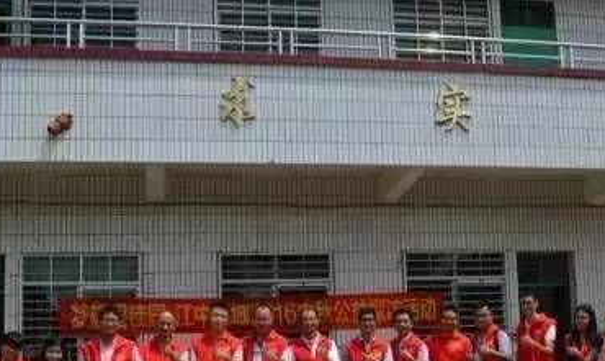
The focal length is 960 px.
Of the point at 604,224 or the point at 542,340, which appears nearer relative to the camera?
the point at 542,340

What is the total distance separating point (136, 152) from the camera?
9934mm

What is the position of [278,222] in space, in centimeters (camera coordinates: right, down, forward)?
(-28, 50, 1130)

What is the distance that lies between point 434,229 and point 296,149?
7.72ft

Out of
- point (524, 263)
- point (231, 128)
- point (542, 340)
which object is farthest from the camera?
point (524, 263)

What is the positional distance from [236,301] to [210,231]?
1.70m

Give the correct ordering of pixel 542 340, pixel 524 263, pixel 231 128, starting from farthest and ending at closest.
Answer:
pixel 524 263 > pixel 231 128 > pixel 542 340

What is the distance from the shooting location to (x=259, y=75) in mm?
10400

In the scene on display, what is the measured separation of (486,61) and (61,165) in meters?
5.44

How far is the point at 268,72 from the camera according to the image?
10439 mm

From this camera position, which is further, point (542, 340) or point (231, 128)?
point (231, 128)

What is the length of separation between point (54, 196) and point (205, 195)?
5.53ft

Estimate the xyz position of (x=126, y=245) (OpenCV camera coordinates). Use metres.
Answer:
(-1.99, 0.74, 10.84)

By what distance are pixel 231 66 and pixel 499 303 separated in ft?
14.8

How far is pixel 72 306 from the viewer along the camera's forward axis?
9.35m

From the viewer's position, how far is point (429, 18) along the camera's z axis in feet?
41.2

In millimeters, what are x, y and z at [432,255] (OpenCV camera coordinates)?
(1606, 929, 11757)

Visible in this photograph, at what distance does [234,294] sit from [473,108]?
3474 mm

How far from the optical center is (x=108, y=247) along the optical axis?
425 inches

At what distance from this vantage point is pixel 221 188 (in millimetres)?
11205

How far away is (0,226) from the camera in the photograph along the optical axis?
1065 centimetres

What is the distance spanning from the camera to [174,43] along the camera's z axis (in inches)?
448

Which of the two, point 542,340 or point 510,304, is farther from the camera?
point 510,304
